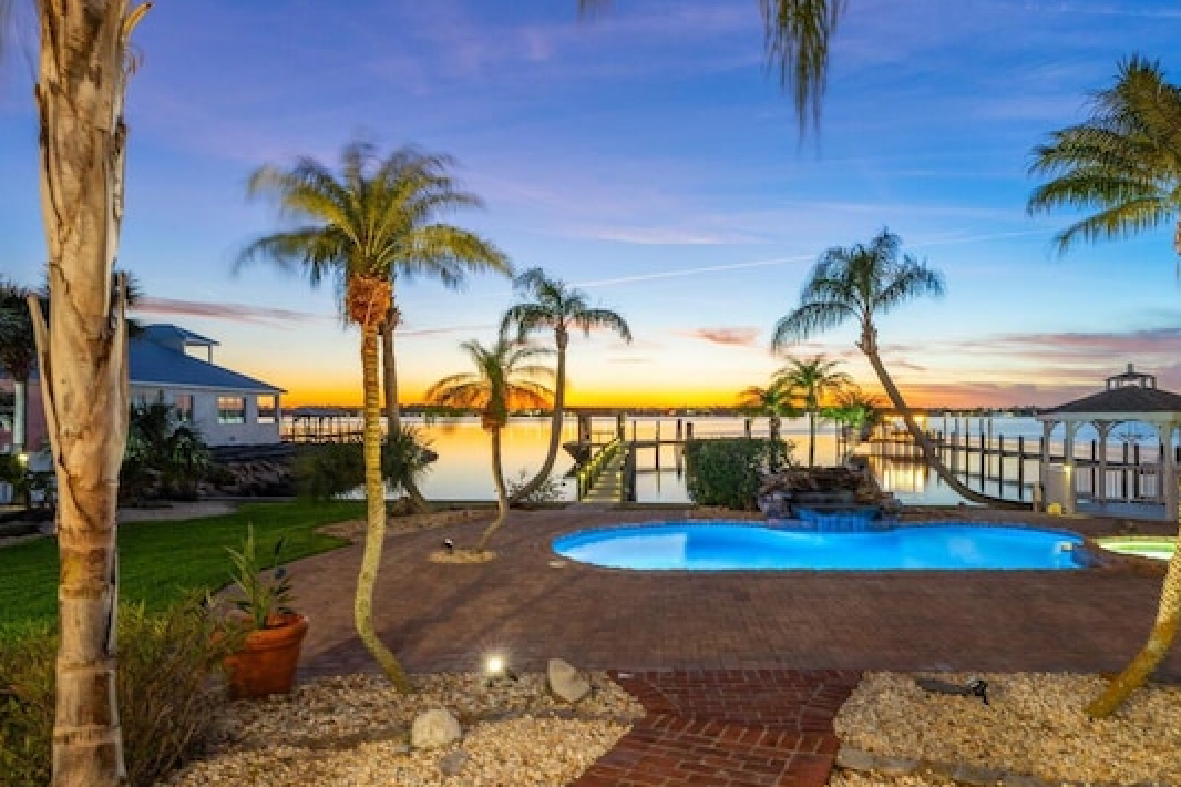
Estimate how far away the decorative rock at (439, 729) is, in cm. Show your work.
Opposite edges: (410, 730), (463, 730)
True size ≈ 32.9 cm
Size in pixels = 463 − 410 = 53 px
Focal length ≈ 660 px
Depth = focal length × true size ÷ size in pixels = 660 × 32.9 ÷ 53 = 409.7 cm
